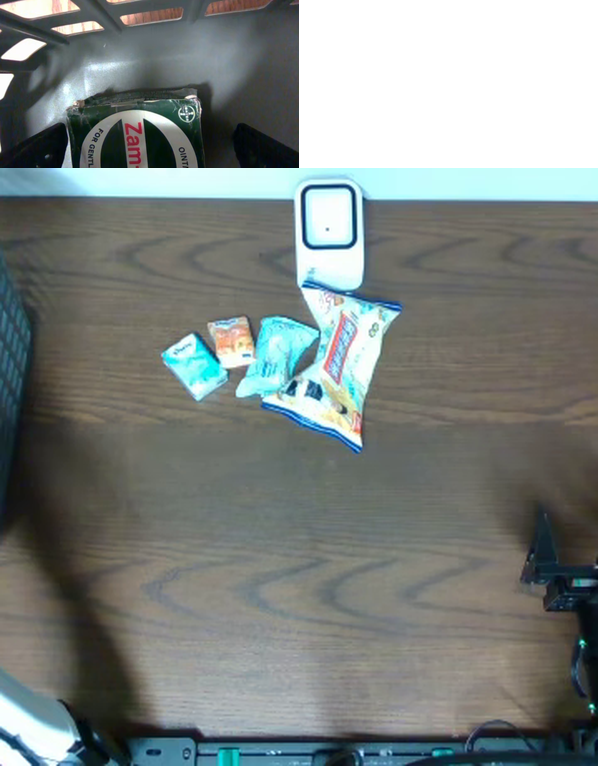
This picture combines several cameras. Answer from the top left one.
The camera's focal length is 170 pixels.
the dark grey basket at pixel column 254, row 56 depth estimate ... 93 mm
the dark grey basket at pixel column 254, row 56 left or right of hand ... right
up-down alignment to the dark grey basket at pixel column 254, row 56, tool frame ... up: 39 mm
